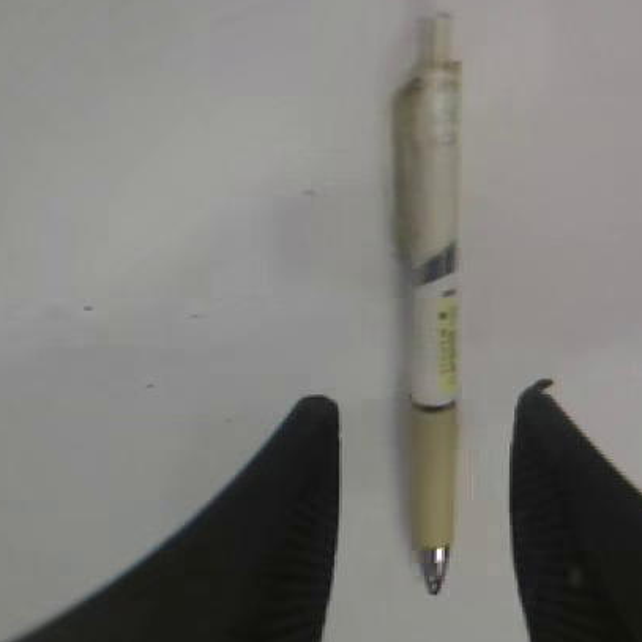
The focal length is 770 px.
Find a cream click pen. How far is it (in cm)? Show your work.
Location: (436, 319)
Opposite edges: (426, 14), (426, 586)
Span in the image = 586 − 14 = 572 px
Actual span ≈ 14.3 cm
Distance = focal length × actual span / span in the image = 770 × 14.3 / 572 = 19.2 cm
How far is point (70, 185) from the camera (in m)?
0.177
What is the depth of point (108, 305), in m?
0.184
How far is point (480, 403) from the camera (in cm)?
19.9
